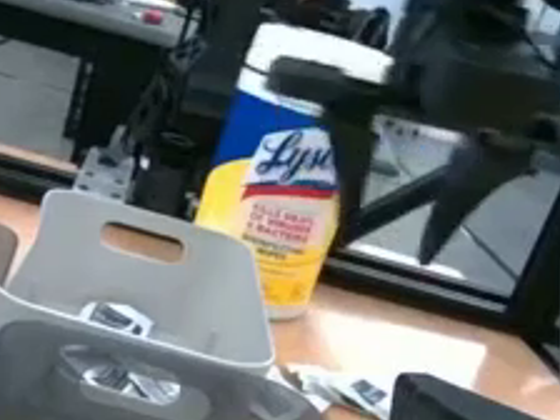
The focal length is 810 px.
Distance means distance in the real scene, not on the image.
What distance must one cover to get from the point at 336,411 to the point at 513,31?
26.1 centimetres

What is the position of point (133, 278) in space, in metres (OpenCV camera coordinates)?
(-0.094, 0.044, 0.512)

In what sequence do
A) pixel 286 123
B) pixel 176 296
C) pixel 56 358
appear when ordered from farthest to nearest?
pixel 286 123 → pixel 176 296 → pixel 56 358

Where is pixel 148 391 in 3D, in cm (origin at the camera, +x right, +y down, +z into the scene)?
(-5.9, 8.2, 36.0)

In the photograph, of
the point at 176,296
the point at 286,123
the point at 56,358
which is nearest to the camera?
the point at 56,358

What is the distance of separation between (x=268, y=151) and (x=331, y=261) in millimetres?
239

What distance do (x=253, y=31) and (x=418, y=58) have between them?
0.23m

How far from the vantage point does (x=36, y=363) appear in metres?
0.35

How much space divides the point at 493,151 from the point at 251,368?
0.18 meters

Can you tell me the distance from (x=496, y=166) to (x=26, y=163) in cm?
47.9

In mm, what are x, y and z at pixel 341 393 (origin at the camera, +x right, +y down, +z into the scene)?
(39, 126, 570)

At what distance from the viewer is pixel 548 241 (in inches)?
32.55

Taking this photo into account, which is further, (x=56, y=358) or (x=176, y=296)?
(x=176, y=296)

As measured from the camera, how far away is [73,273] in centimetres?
50.5

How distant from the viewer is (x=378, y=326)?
2.419ft

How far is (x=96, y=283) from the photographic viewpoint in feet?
1.67

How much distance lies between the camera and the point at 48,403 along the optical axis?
357mm

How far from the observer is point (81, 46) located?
4.225 ft

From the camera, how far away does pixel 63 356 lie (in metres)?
0.35

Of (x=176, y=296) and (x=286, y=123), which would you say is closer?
(x=176, y=296)

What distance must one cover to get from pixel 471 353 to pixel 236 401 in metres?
0.43

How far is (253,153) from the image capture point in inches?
23.83
